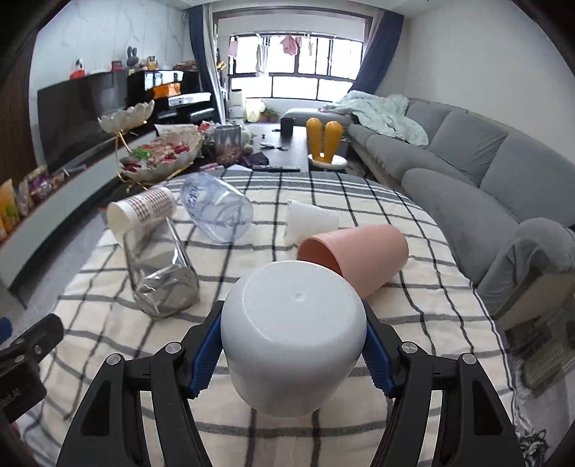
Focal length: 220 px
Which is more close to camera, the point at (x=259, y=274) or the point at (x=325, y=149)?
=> The point at (x=259, y=274) is closest.
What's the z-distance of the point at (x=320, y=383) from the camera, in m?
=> It's roughly 0.074 metres from the lens.
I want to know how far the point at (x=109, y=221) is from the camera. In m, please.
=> About 0.231 metres from the camera.
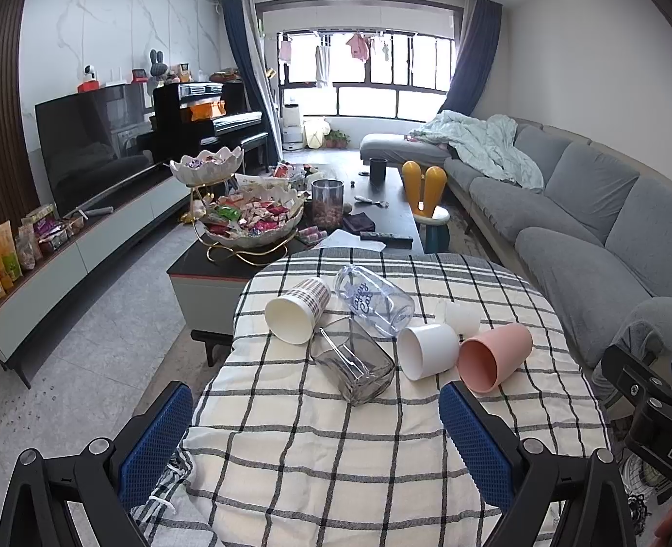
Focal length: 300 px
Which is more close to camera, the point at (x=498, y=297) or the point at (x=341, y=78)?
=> The point at (x=498, y=297) is closest.
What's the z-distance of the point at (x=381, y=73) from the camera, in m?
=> It's roughly 3.780 metres from the lens.
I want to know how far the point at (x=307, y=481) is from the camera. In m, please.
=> About 0.245 metres from the camera.
